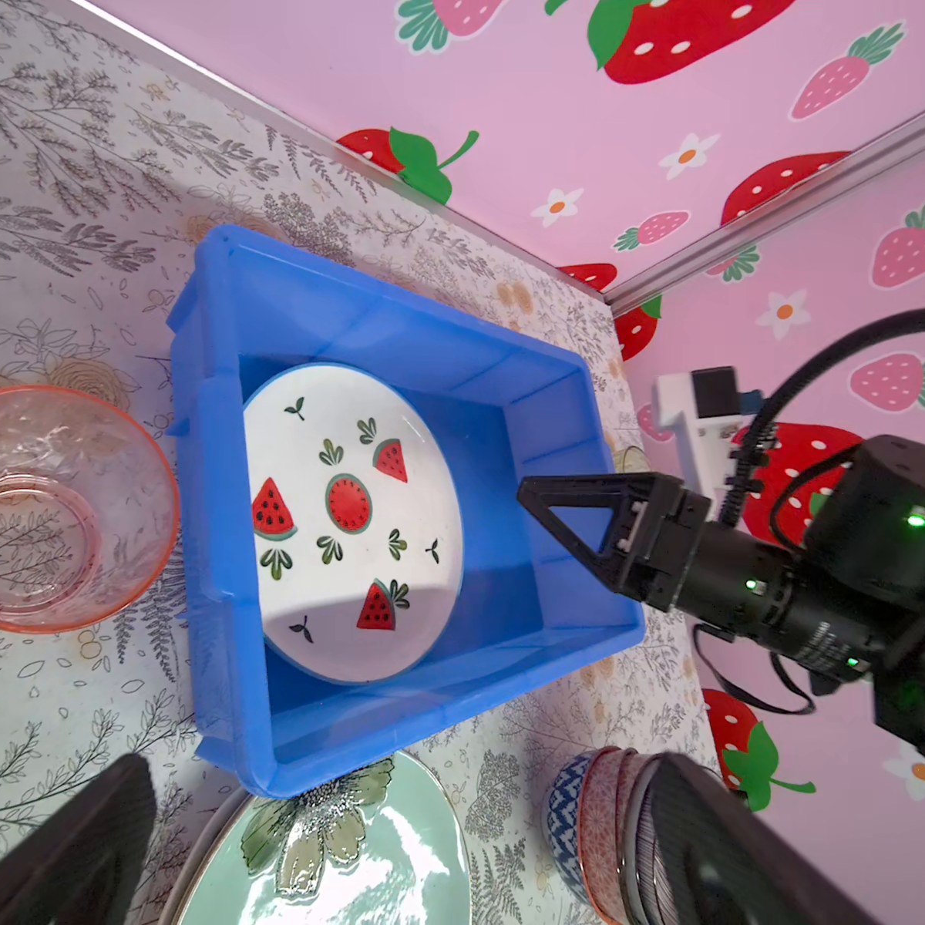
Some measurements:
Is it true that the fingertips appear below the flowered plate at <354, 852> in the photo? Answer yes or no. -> No
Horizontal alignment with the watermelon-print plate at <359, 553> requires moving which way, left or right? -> Left
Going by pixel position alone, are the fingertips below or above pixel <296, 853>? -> Above
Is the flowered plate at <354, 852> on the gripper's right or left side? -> Left
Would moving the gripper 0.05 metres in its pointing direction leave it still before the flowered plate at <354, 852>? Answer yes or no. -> Yes
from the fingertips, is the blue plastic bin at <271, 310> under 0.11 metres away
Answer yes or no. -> No
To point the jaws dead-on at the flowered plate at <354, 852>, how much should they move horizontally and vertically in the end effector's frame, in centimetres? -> Left: 2.9 centimetres, down: 23.1 centimetres
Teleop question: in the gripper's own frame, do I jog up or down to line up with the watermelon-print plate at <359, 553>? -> Down
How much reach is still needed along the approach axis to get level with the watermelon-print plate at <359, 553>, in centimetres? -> About 23.8 centimetres
